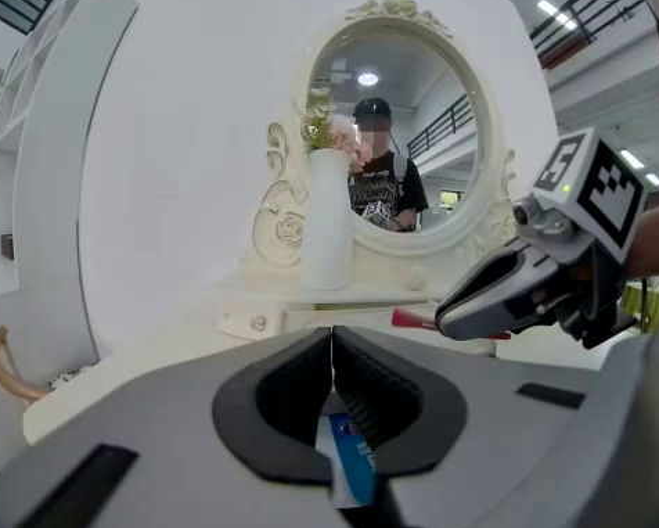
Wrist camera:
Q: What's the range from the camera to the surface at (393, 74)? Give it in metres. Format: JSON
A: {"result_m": 0.390}
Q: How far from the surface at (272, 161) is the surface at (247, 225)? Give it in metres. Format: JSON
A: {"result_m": 0.146}
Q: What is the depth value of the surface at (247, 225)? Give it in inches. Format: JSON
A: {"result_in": 16.6}
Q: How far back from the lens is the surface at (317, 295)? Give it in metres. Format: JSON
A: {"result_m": 0.334}
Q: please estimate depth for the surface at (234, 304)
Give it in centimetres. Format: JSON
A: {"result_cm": 32.9}
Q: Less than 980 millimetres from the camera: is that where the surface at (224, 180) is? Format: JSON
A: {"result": true}
